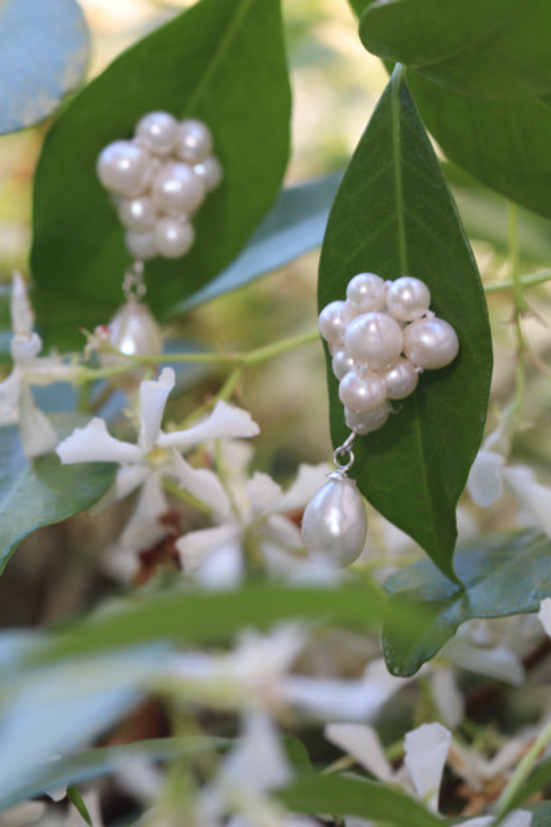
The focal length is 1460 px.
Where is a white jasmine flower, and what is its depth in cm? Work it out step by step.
Pixel: (155, 455)
Edge pixels: (65, 463), (245, 412)
Span in pixels = sqrt((245 - 65)^2 + (463 - 412)^2) = 187 px
Physical span ≈ 2.4 cm
Depth = focal length * physical span / span in pixels = 1460 * 2.4 / 187 = 18.7 cm
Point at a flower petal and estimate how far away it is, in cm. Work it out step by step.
Pixel: (213, 428)
Edge pixels: (156, 443), (250, 418)
Span in pixels = sqrt((250 - 156)^2 + (443 - 418)^2) = 97 px
Physical span ≈ 1.2 cm
Depth = focal length * physical span / span in pixels = 1460 * 1.2 / 97 = 18.1 cm
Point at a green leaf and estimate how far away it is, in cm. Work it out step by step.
Pixel: (439, 255)
Edge pixels: (395, 72), (447, 573)
Span in pixels = sqrt((447 - 395)^2 + (573 - 72)^2) = 504 px
Physical span ≈ 6.1 cm
Depth = focal length * physical span / span in pixels = 1460 * 6.1 / 504 = 17.7 cm
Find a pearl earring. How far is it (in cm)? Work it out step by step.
Pixel: (368, 390)
Edge pixels: (323, 562), (403, 276)
Span in pixels = sqrt((403 - 323)^2 + (562 - 276)^2) = 297 px
Physical span ≈ 3.5 cm
Depth = focal length * physical span / span in pixels = 1460 * 3.5 / 297 = 17.2 cm
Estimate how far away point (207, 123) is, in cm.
21.9
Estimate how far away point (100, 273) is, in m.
0.229
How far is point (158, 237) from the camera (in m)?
0.215
